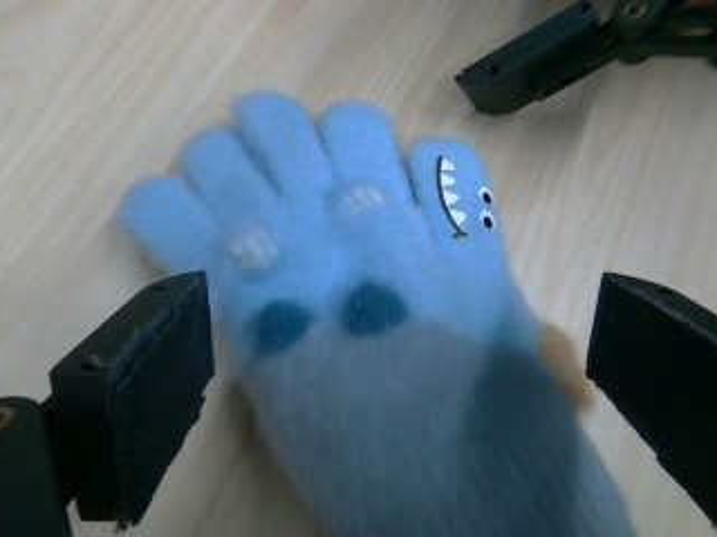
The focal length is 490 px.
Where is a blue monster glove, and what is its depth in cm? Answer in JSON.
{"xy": [429, 441], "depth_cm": 9.0}
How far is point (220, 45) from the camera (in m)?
0.155
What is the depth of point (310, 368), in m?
0.096
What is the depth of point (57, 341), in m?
0.116
